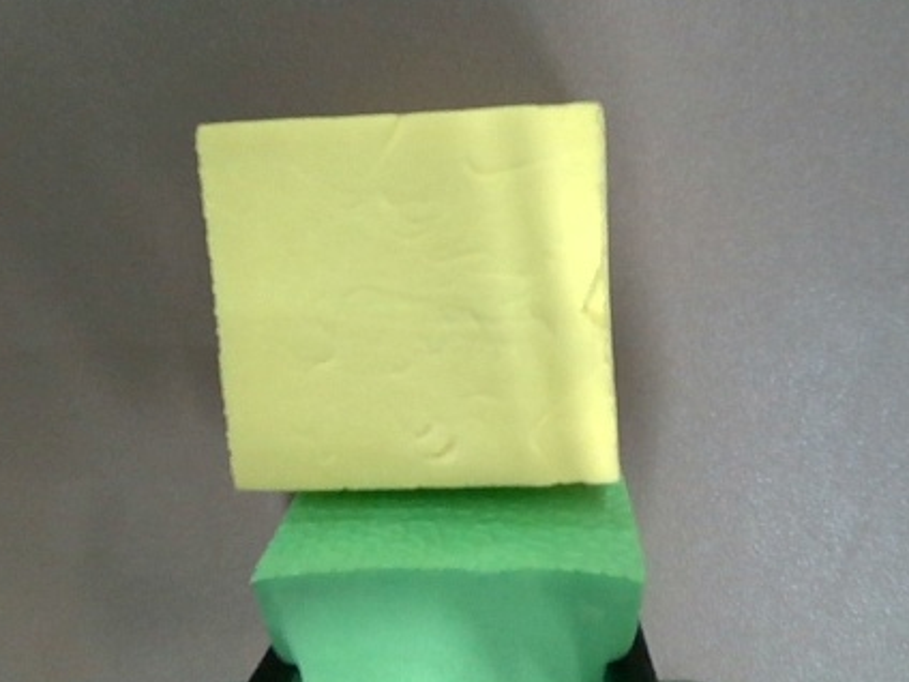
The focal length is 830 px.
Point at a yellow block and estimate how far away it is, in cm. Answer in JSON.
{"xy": [408, 262], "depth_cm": 12.6}
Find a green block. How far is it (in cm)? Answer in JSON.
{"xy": [451, 623], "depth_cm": 12.4}
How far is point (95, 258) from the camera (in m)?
0.194
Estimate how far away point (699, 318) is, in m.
0.182
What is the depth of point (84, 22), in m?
0.186
